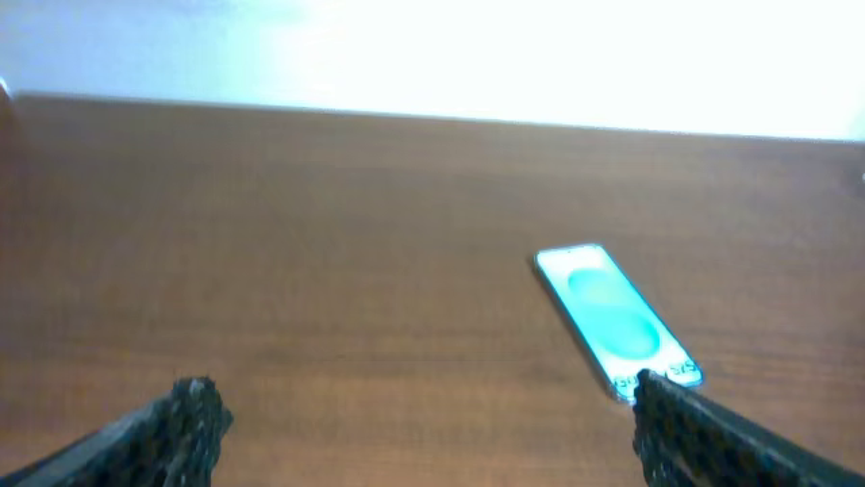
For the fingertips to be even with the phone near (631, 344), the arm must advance 186 millimeters.
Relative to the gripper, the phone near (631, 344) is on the right.
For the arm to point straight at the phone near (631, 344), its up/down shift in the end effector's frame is 135 millimeters down.
